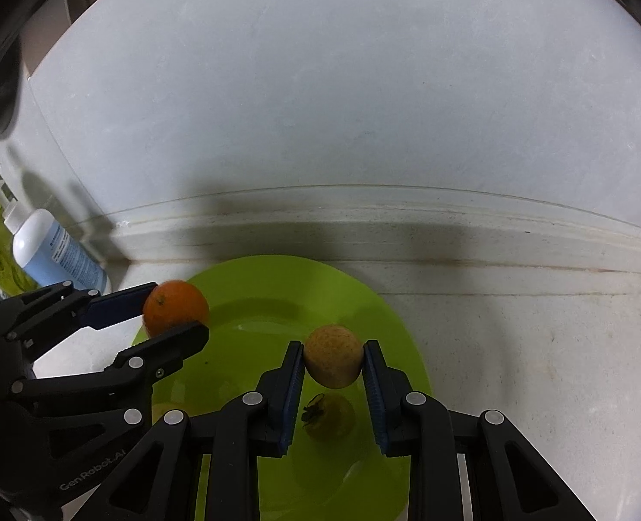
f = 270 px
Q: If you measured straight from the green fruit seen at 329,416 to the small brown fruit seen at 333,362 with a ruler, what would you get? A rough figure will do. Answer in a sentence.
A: The distance from the green fruit seen at 329,416 to the small brown fruit seen at 333,362 is 4cm.
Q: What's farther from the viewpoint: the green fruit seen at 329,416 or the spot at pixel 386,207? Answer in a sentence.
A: Measured from the camera, the farther of the green fruit seen at 329,416 and the spot at pixel 386,207 is the spot at pixel 386,207.
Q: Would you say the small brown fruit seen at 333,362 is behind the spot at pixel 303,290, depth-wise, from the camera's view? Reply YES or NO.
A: NO
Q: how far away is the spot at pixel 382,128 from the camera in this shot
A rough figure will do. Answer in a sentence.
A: From the viewpoint of this photo, the spot at pixel 382,128 is 14cm away.
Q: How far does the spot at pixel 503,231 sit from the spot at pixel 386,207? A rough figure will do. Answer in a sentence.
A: The direct distance between the spot at pixel 386,207 and the spot at pixel 503,231 works out to 9cm.
